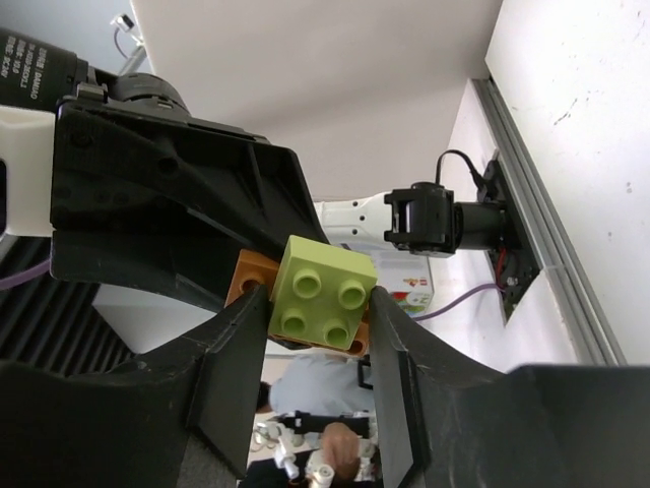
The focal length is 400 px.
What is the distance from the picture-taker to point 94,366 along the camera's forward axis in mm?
2781

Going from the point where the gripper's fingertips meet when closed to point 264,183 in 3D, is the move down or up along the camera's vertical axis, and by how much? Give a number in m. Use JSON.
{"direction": "up", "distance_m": 0.046}

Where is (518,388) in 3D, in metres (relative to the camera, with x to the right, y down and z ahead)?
(0.015, 0.012, 0.032)

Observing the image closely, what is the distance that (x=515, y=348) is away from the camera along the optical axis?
478 mm

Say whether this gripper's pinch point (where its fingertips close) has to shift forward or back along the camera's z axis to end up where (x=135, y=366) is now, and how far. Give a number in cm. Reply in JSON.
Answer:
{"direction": "back", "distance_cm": 7.7}

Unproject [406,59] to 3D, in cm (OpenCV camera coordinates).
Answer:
(11.8, -29.5, 64.5)

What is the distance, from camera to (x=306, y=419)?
3.411ft

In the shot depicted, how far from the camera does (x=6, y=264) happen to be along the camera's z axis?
1.830 m

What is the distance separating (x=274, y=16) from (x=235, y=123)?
0.705 feet

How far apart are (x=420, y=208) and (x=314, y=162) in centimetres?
38.8

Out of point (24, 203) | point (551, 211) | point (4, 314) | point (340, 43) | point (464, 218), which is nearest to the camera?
point (24, 203)

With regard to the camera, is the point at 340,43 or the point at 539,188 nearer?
the point at 539,188

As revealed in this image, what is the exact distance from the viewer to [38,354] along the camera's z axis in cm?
234.7

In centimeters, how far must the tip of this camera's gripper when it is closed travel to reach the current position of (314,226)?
3.8

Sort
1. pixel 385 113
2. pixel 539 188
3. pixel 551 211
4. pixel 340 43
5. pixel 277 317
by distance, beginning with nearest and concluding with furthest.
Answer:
pixel 277 317 < pixel 551 211 < pixel 539 188 < pixel 340 43 < pixel 385 113

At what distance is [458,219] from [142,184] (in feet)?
1.348

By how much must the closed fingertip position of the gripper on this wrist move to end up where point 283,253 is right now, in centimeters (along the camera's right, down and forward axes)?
(-1.4, -1.4, 0.6)

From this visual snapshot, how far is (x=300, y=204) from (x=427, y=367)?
0.413ft

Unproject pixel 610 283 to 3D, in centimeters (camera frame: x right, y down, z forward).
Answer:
(22.6, 3.4, 32.2)

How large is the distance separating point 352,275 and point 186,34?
642mm

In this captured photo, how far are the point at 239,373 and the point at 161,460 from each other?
3.6cm

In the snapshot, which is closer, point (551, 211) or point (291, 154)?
point (291, 154)

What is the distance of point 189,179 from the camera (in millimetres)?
157

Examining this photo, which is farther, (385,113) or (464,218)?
(385,113)

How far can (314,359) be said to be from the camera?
2.684 m

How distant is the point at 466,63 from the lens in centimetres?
64.5

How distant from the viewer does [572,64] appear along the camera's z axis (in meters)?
0.387
